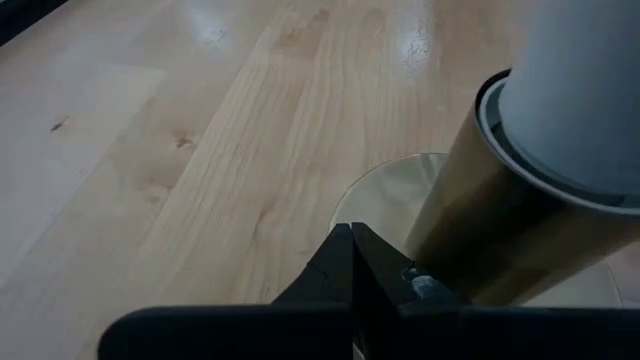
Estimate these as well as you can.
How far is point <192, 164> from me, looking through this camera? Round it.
16 cm
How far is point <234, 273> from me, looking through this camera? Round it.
13 cm
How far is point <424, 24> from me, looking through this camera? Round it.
24 cm
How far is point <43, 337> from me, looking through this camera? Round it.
11 cm
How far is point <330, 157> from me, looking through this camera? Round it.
16 cm
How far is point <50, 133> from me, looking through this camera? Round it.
17 cm
